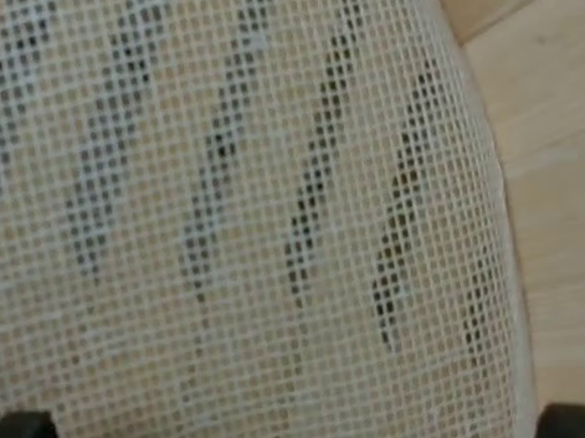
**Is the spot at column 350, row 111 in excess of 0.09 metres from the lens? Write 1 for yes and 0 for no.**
1

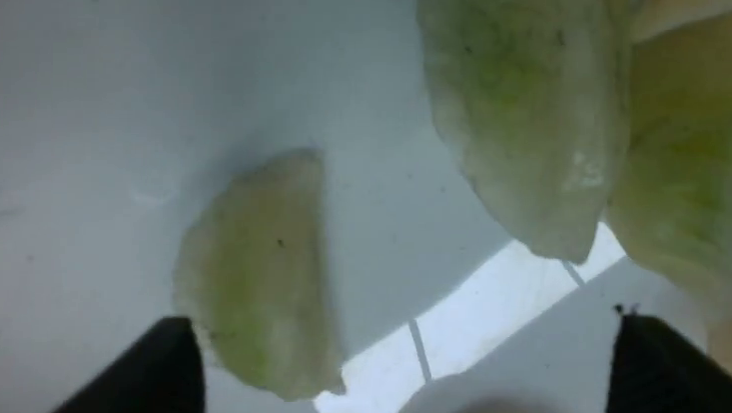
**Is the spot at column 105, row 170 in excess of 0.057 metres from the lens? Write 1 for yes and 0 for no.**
1

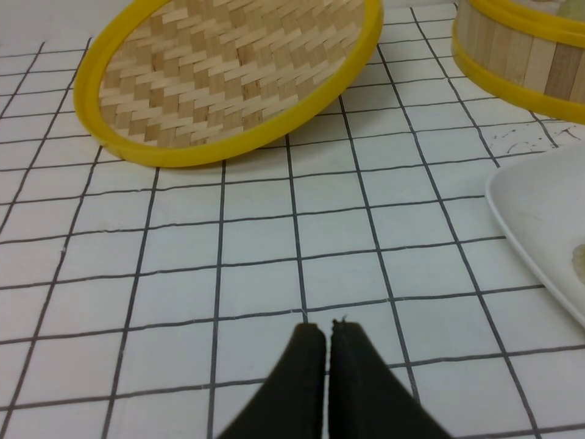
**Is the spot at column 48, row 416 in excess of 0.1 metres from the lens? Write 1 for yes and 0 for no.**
1

